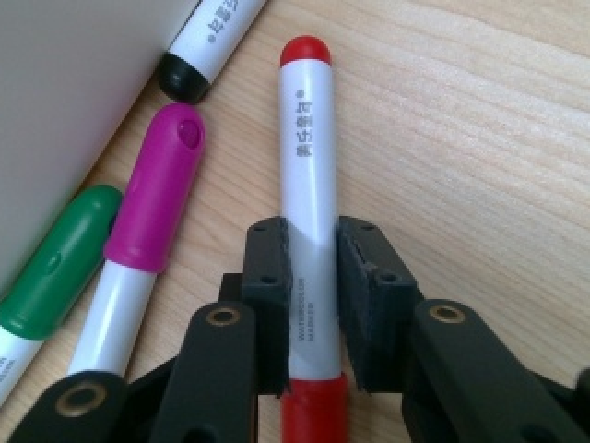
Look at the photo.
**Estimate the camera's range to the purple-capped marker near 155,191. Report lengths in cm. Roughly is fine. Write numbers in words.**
Ten centimetres

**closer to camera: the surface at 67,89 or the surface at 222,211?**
The surface at 67,89

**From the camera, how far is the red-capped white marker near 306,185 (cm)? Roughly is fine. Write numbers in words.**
Nine centimetres

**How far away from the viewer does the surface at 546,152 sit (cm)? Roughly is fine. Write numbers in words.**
Eleven centimetres

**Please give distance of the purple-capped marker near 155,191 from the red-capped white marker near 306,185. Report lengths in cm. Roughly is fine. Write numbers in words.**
Four centimetres

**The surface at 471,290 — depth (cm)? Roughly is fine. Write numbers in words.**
Eleven centimetres

